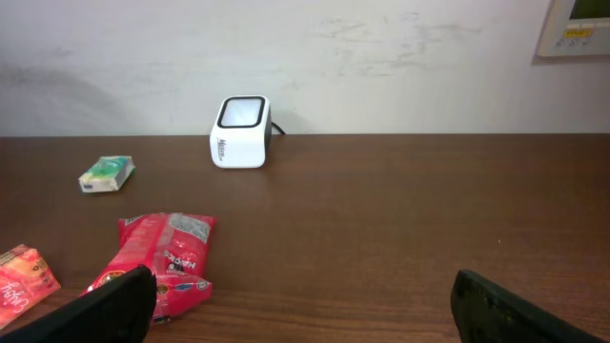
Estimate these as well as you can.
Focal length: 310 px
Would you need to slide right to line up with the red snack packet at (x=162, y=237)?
nope

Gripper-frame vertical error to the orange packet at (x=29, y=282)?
14.1 cm down

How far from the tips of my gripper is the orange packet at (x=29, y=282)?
32.3 cm

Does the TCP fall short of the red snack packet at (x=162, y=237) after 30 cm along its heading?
nope

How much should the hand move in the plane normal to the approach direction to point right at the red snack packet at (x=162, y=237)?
14.0 cm left and 11.7 cm down

